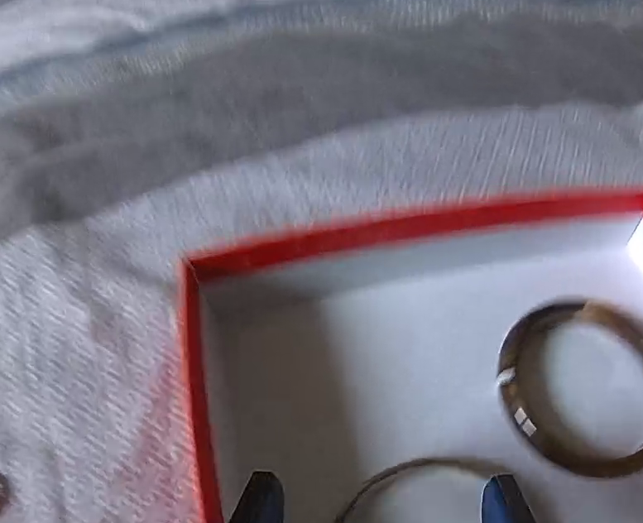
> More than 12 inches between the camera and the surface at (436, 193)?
no
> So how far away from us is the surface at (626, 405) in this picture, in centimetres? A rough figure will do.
17 centimetres
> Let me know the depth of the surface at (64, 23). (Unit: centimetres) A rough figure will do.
46 centimetres
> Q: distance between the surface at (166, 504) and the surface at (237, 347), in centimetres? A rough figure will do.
6 centimetres
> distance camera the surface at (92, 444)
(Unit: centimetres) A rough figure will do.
16 centimetres
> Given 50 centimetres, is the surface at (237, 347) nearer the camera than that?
yes
